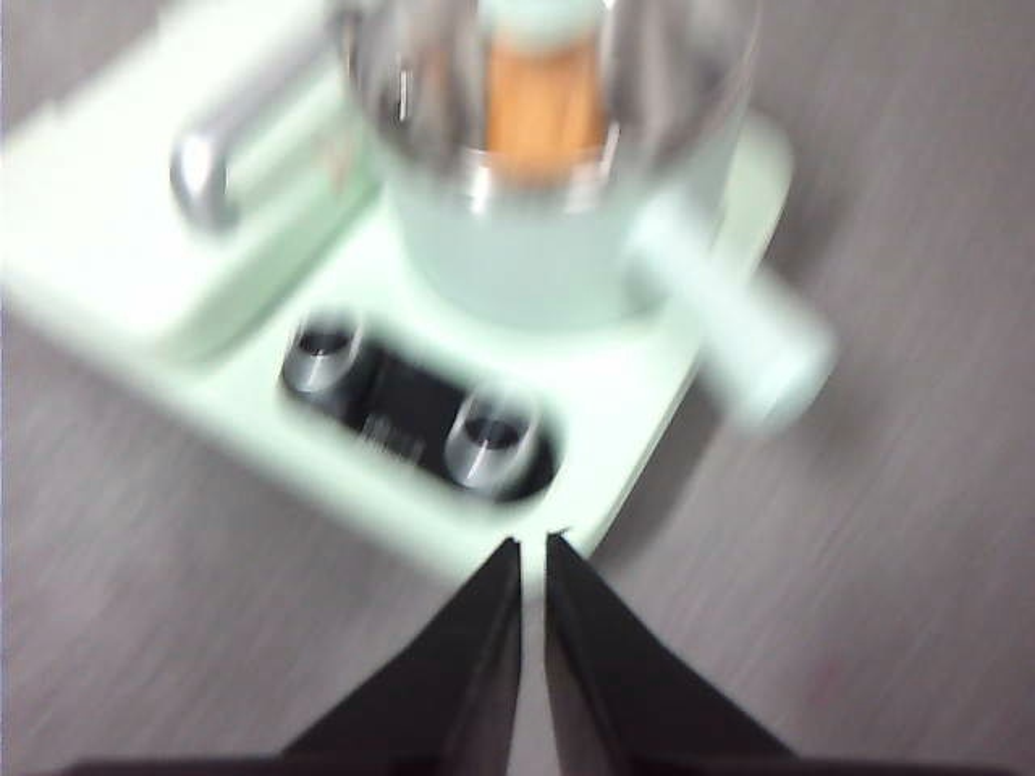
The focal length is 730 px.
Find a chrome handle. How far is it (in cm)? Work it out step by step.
Pixel: (202, 152)
Endpoints: (186, 215), (281, 48)
Size in pixels = sqrt((281 - 186)^2 + (215 - 48)^2) = 192 px
Physical size: about 8.8 cm
Depth = focal length * physical size / size in pixels = 730 * 8.8 / 192 = 33.5 cm
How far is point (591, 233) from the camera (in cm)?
26.7
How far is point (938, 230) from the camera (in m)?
0.429
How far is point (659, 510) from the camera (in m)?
0.343
